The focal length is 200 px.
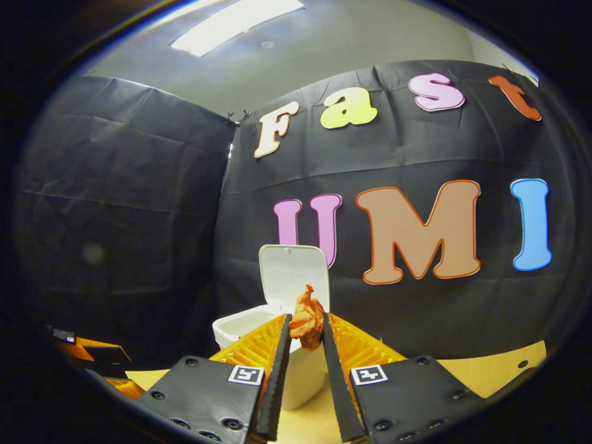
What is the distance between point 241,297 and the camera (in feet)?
3.069

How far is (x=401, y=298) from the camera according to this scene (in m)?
0.526

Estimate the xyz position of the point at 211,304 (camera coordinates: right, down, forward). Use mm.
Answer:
(-487, 517, 995)

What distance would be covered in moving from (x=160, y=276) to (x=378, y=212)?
965mm

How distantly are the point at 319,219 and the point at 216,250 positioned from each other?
0.693 meters

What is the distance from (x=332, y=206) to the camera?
2.287ft

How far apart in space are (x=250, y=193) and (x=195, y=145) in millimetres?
494

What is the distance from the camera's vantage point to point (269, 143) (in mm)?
1003

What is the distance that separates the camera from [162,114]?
0.813 meters

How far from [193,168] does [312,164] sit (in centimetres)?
67.0

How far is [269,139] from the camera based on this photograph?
3.329 ft

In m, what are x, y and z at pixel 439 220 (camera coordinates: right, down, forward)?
(0.411, -0.017, 0.478)

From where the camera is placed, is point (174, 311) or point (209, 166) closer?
point (174, 311)

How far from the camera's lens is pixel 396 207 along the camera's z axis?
0.563m

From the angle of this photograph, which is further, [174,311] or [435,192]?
[174,311]

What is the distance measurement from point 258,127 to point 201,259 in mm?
922

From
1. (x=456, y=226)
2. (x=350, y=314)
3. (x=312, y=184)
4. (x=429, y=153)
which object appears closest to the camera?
(x=456, y=226)

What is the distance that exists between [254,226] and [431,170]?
2.525 ft

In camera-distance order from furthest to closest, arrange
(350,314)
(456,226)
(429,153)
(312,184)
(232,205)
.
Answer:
(232,205) > (312,184) > (350,314) > (429,153) > (456,226)

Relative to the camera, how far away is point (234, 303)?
97.0cm

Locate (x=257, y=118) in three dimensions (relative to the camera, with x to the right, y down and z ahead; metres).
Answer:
(-0.250, -0.768, 1.141)

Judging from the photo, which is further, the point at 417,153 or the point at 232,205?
the point at 232,205

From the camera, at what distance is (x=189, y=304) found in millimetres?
871
